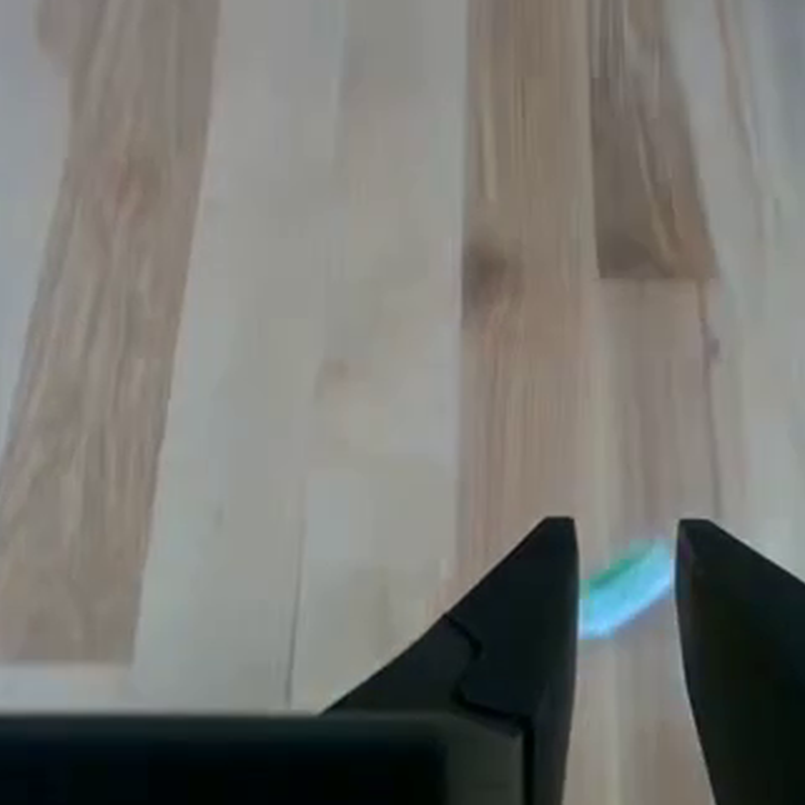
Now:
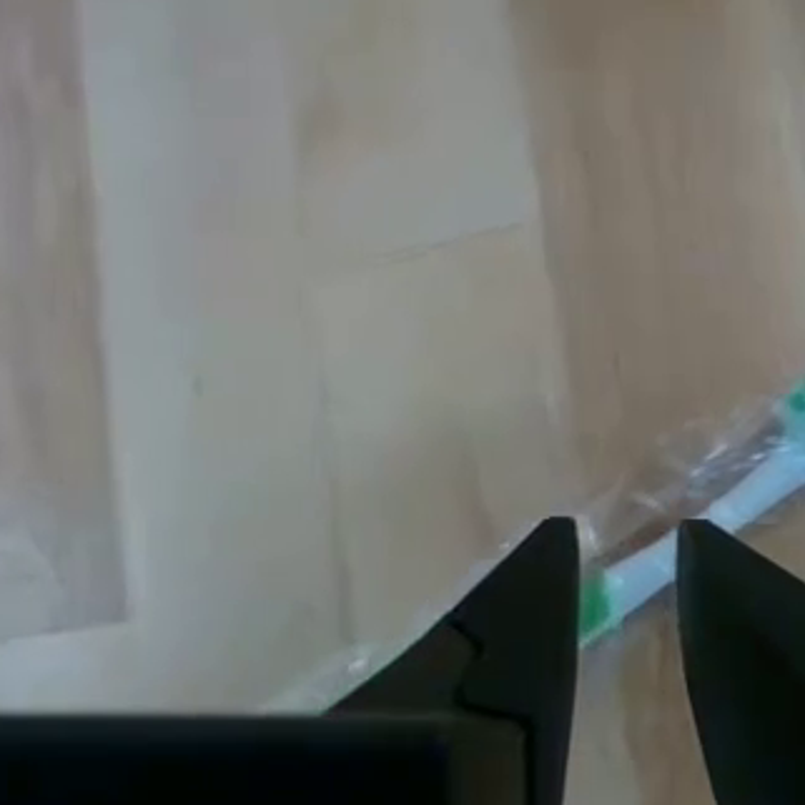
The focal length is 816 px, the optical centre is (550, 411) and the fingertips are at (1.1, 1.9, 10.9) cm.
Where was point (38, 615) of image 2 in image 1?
[60, 649]
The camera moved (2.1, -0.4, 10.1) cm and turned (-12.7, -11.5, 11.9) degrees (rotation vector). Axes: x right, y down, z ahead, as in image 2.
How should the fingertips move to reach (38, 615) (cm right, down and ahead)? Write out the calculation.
In image 1: (60, 649)
Lens distortion: small
With the camera's turn undone = (60, 649) rotated by (12.7, 11.5, -11.9) degrees = (310, 518)
Parallax in x = 310 − 38 = 272 px
Pixels from centre = 310 − 550 = -240 px
Depth = (focal length × move right − pixels from centre × move ahead) / parallax = (816 × 2.1 − (-240) × 10.1) / 272 = (1713.6 − (-2424)) / 272 = 4137.6 / 272 = 15.2 cm
Right of the camera = (x − centre x) × depth / focal length = (38 − 550) × 15.2 / 816 = -9.5 cm
Down from the camera = (y − centre y) × depth / focal length = (615 − 411) × 15.2 / 816 = 3.8 cm
Offset = (right, down, depth) − fingertips = (-9.5, 3.8, 15.2) − (1.1, 1.9, 10.9) = (-10.6, 1.9, 4.3) cm
Is that point where the fingertips would close? no
